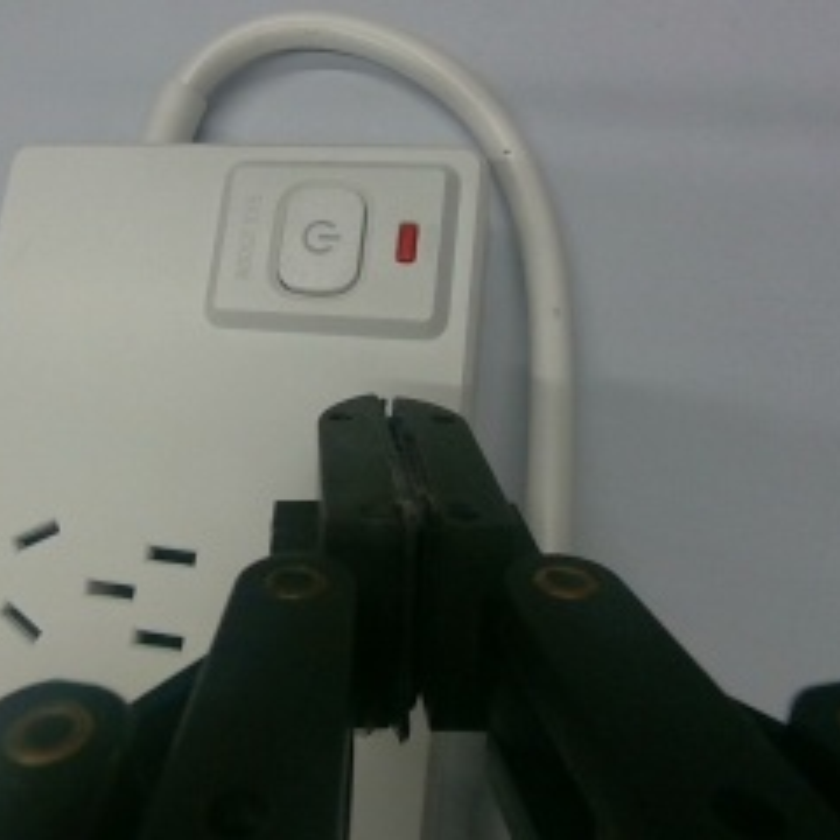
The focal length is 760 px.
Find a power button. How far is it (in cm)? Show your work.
Location: (320, 250)
Edges: (315, 295), (328, 187)
Size in pixels = √((328 − 315)² + (295 − 187)²) = 109 px
Actual size ≈ 1.8 cm
Distance = focal length × actual size / size in pixels = 760 × 1.8 / 109 = 12.6 cm
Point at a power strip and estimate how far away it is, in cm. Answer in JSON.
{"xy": [232, 285], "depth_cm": 12.2}
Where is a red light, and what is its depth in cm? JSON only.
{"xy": [407, 236], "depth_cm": 11.7}
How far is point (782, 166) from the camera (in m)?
0.135
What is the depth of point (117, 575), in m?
0.117
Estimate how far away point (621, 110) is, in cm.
14.3
